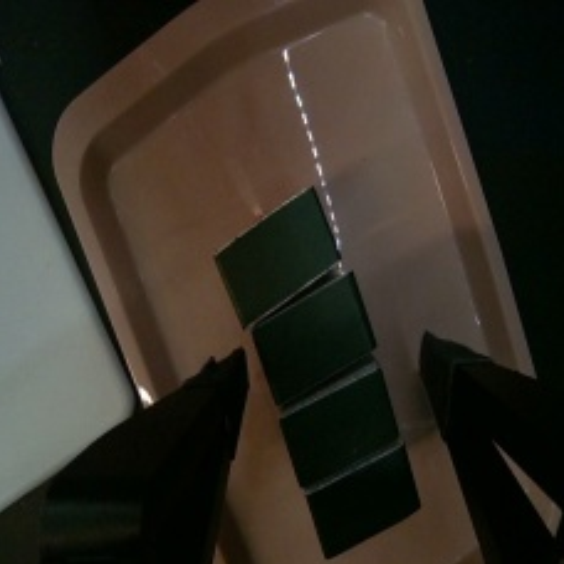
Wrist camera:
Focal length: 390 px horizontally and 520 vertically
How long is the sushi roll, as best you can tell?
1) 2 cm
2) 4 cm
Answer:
2
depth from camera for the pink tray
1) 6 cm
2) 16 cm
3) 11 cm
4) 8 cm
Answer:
2
